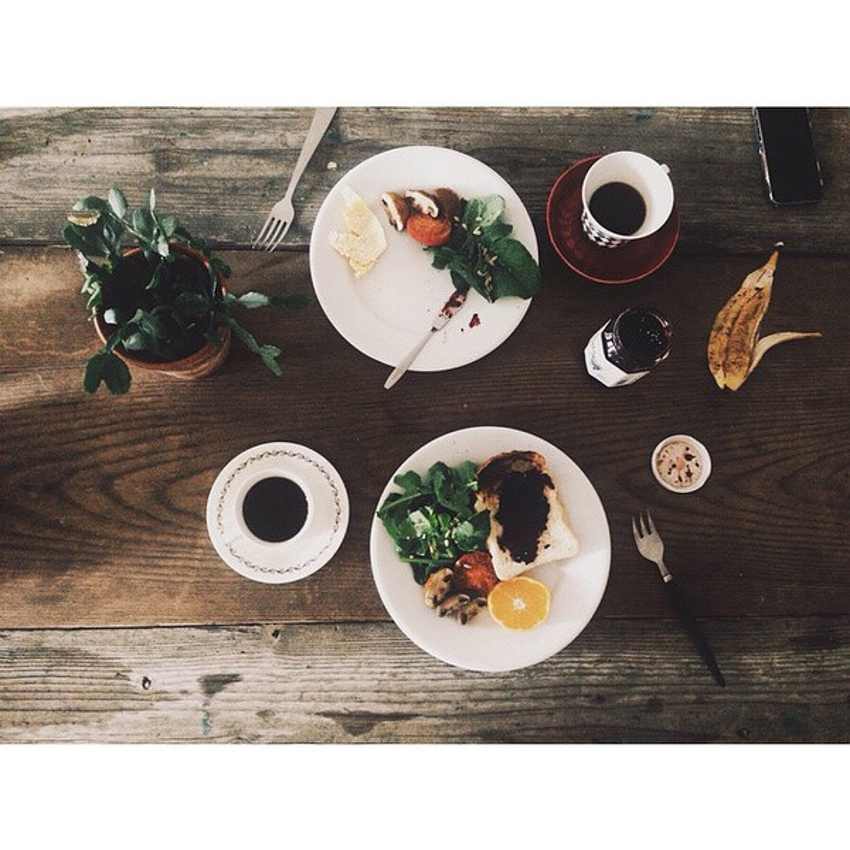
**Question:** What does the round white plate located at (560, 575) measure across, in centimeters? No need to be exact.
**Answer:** approximately 25 cm

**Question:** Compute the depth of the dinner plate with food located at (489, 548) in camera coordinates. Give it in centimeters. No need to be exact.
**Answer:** approximately 112 cm

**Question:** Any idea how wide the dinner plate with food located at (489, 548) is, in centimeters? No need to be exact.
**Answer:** approximately 25 cm

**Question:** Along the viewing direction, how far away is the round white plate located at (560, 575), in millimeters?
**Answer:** approximately 1138 mm

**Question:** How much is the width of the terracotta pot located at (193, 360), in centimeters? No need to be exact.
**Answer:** approximately 14 cm

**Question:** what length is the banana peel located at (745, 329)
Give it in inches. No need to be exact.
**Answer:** approximately 7 in

